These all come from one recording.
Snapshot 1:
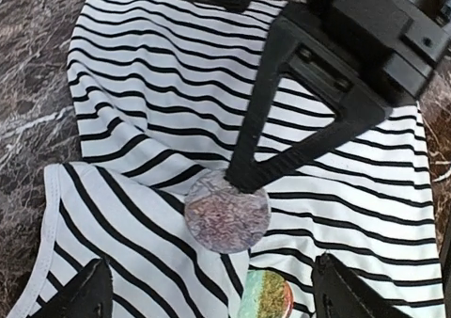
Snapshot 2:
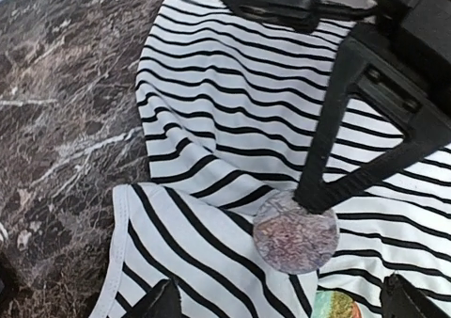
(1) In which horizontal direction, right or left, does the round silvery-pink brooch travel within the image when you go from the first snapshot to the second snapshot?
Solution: right
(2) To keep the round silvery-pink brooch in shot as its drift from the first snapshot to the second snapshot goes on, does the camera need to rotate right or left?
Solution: right
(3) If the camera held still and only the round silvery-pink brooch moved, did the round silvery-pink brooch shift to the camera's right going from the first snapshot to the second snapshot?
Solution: yes
